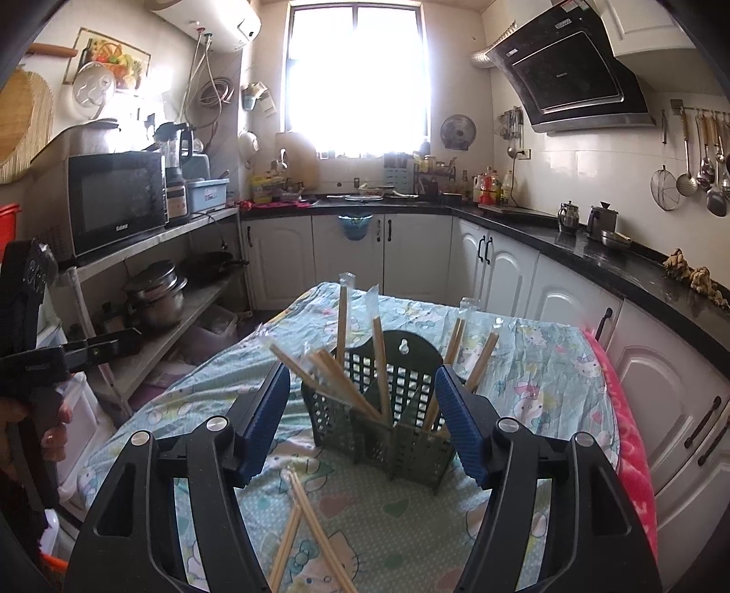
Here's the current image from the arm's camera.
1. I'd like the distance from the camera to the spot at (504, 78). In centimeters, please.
141.5 cm
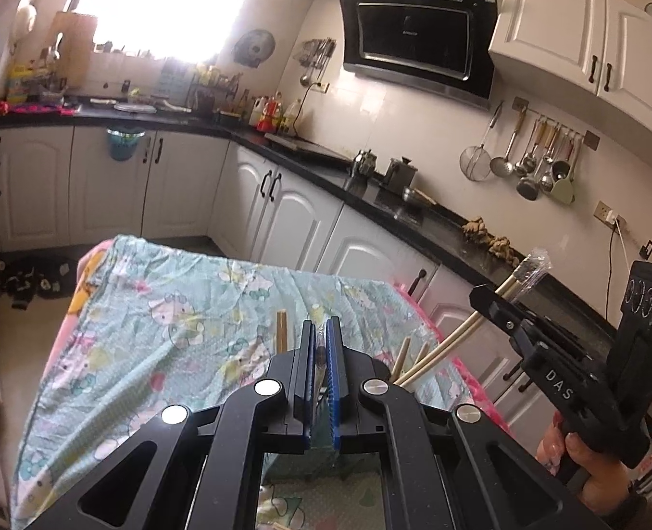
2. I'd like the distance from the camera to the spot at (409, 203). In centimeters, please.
114.1 cm
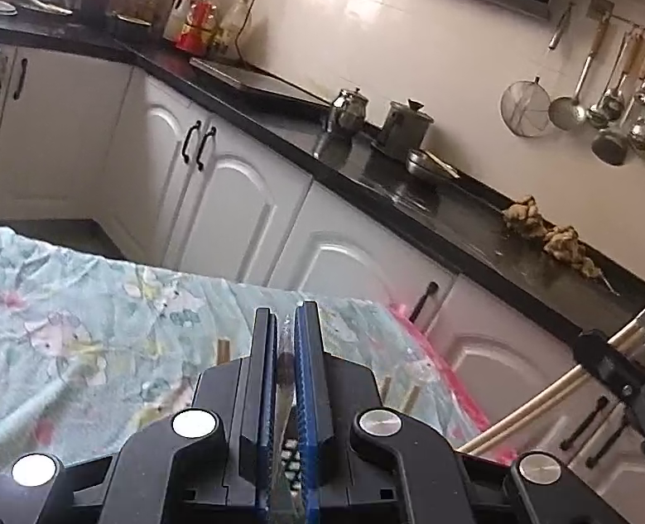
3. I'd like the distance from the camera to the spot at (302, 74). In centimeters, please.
177.6 cm
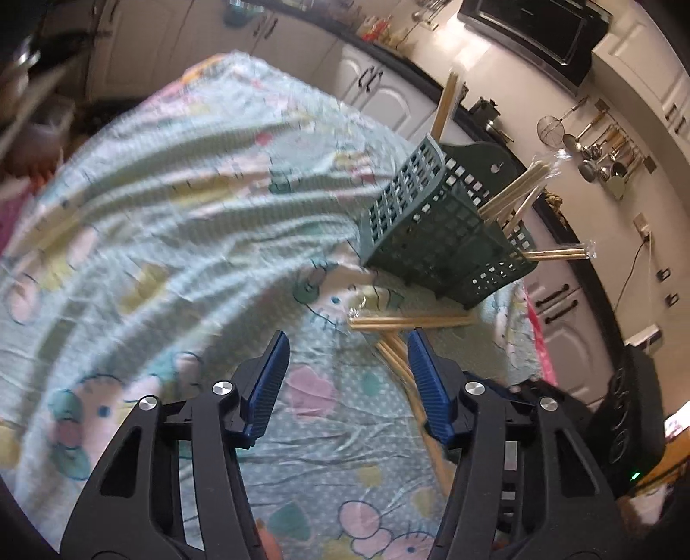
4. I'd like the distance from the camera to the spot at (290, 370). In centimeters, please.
15.5 cm
